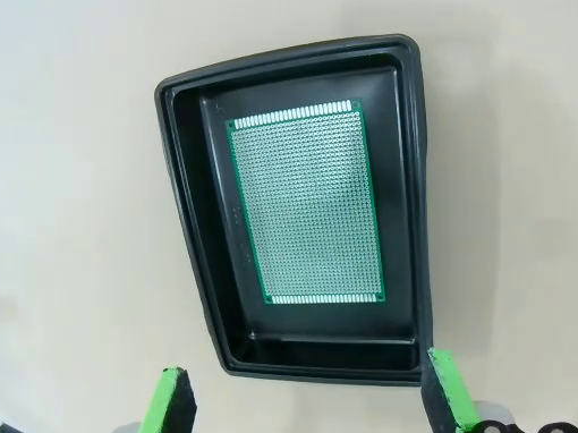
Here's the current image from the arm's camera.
From the image, the width of the perforated green board is estimated at 7.8cm.
The range from the camera to the perforated green board is 23.2cm.
End to end, the perforated green board spans about 11.8cm.
